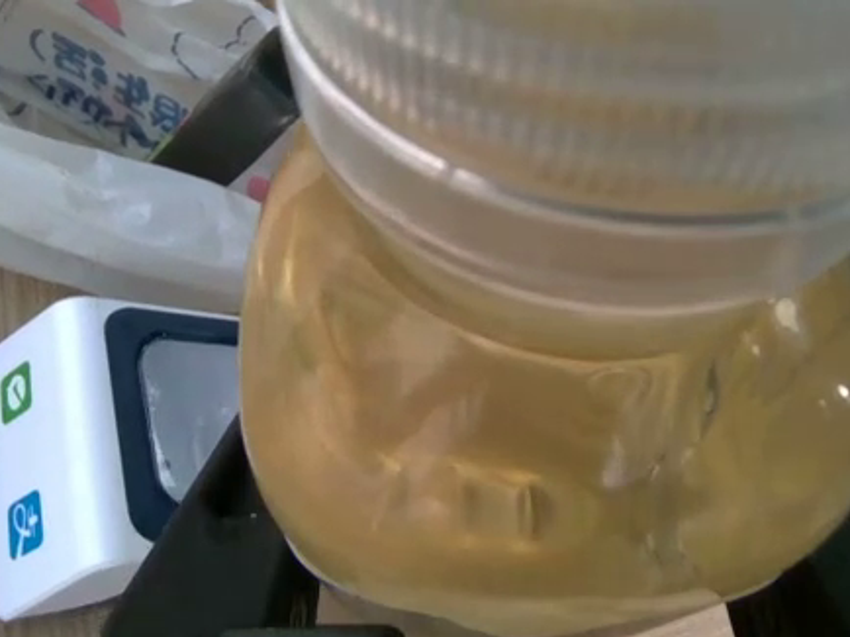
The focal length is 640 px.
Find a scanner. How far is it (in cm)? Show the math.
Position in the image: (94, 471)
Endpoints: (108, 300), (108, 598)
Span in the image = 598 - 300 = 298 px
Physical span ≈ 9.9 cm
Depth = focal length * physical span / span in the image = 640 * 9.9 / 298 = 21.3 cm
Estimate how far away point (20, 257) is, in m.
0.24
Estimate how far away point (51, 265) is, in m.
0.25
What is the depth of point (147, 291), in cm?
26.6
